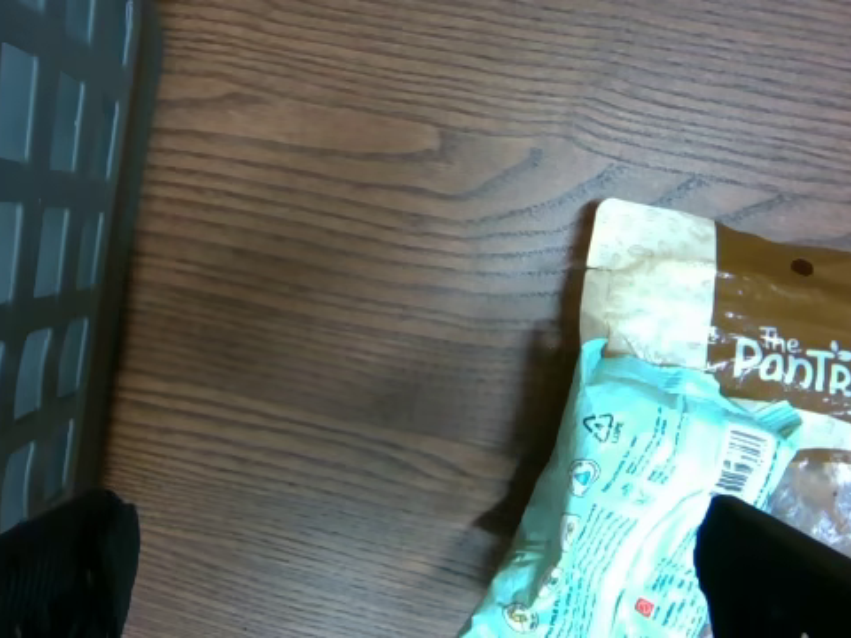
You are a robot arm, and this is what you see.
How much further along its pointing direction must the tool tip go to reach the level of the teal packet? (in mm) Just the number. 74
What is the fingertip distance to the PanTree pouch at (821,328)? (in mm) Just the number. 178
The teal packet sideways from the fingers: how far? (in mm) 81 to the right
